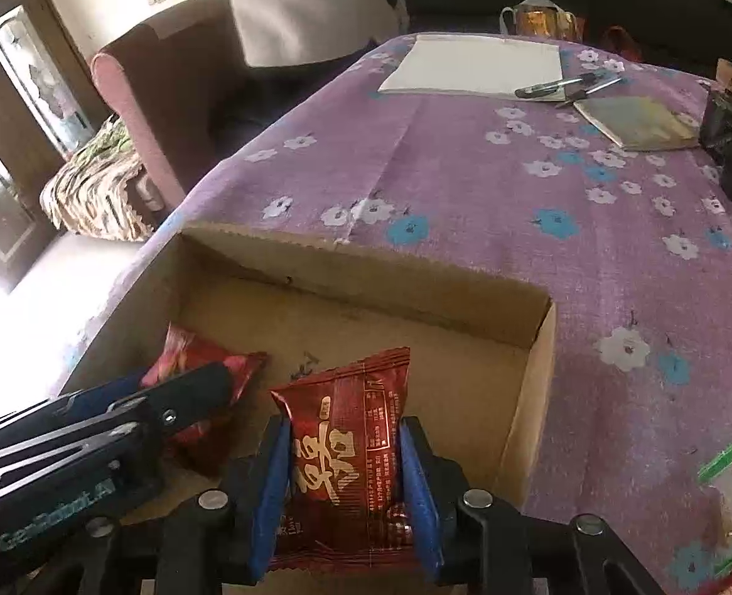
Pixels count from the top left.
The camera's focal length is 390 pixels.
depth at the spot at <419, 230> (cm): 21.4
the shallow cardboard box at <360, 265> z distance from camera (cm): 16.7
distance from camera to the spot at <314, 273> (cm): 18.4
Euclidean the spot at <419, 230>–the shallow cardboard box at <360, 265> (cm): 6.1
viewer distance to the spot at <282, 484> (cm): 8.9
straight-line distance the spot at <36, 433> to the spot at <32, 186> (cm): 294.6
